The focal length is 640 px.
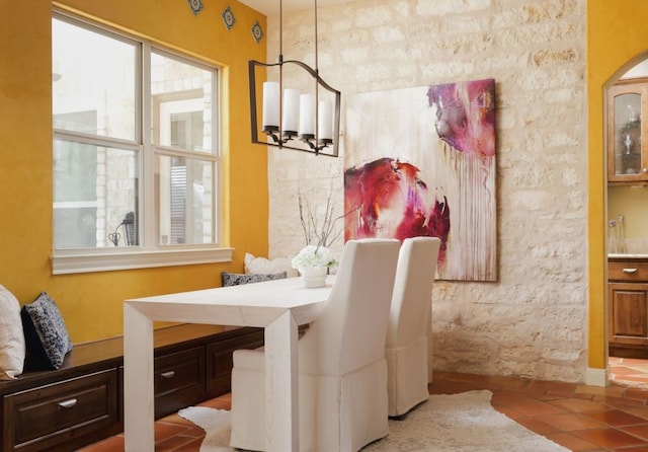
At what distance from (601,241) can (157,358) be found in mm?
3067

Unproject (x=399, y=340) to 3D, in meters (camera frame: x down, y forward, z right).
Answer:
(0.66, 3.73, 0.44)

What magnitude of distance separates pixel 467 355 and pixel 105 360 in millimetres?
2741

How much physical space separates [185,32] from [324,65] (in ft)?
4.16

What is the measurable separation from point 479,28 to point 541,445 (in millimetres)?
3114

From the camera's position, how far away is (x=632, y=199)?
20.2 feet

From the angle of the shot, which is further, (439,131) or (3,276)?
(439,131)

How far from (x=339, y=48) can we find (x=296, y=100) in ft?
7.20

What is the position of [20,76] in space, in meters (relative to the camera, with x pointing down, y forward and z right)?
(-0.83, 3.54, -1.68)

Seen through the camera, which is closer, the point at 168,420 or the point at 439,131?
the point at 168,420

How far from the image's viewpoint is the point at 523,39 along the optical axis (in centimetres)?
476

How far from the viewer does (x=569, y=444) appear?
3.26 m

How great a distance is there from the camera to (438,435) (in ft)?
11.2

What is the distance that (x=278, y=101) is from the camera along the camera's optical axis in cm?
330

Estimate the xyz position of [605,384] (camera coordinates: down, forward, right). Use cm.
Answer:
(111, 447, 197)

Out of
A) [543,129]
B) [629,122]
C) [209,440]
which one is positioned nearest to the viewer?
[209,440]

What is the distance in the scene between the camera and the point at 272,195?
5.81 metres

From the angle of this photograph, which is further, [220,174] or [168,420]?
[220,174]

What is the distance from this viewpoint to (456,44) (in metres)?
4.98

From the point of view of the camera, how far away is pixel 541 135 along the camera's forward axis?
15.4ft

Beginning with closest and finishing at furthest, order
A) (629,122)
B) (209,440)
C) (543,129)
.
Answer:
(209,440)
(543,129)
(629,122)

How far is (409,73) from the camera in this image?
17.0 ft

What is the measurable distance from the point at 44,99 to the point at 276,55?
256 cm
